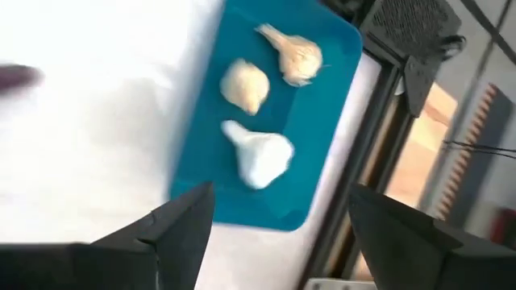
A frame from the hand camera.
Could you work out how far sideways the hand needs to shift to line up with the teal bin seen at (x=300, y=112)? A rough figure will do. Spell it out.
=> right: three centimetres
Could you work out how far sideways the hand needs to shift to line up with the pale garlic bulb seen at (x=300, y=51)? A rough figure will do. Spell it out.
=> right: three centimetres
Is it an upward or downward move in the gripper's image to point at the pale garlic bulb seen at (x=300, y=51)?
=> up
What's the camera's distance to the teal bin seen at (x=300, y=112)? A rough figure will do. Spell it out.
=> twenty-seven centimetres
